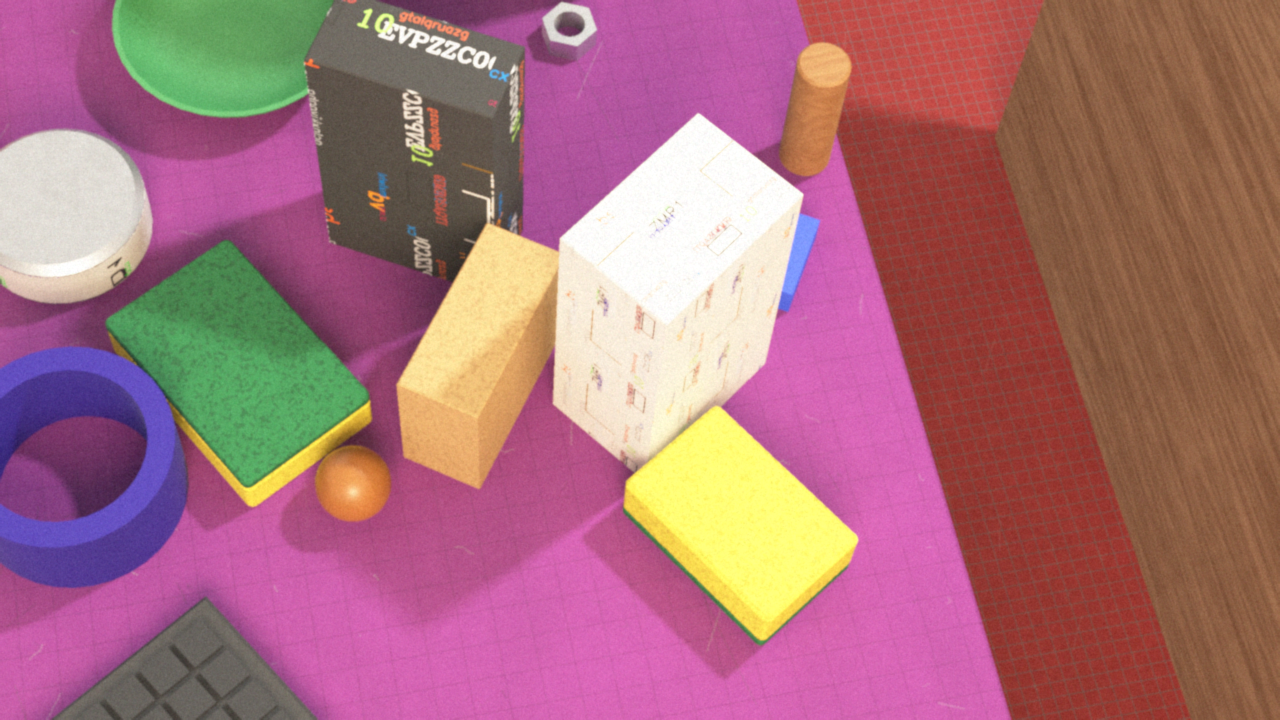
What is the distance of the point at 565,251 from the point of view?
0.915 m

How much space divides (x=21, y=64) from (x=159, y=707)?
1.217ft

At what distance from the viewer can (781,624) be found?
99.3 cm

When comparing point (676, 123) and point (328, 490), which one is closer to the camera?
point (328, 490)

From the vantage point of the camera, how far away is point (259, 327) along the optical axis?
40.52 inches

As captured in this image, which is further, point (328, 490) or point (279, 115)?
point (279, 115)

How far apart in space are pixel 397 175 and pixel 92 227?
0.516ft

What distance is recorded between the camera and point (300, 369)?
1.020 meters

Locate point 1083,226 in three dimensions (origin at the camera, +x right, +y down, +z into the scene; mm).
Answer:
(354, -107, 1720)

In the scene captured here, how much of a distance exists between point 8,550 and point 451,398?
21.0cm

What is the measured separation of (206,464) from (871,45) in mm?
1061

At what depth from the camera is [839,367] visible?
1.067m

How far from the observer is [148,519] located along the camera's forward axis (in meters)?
0.971

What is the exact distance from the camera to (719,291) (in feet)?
3.027

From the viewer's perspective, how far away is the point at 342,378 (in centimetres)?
101.9

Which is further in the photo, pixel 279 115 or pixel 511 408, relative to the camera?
pixel 279 115

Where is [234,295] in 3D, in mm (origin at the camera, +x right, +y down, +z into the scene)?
(-195, -31, 1036)
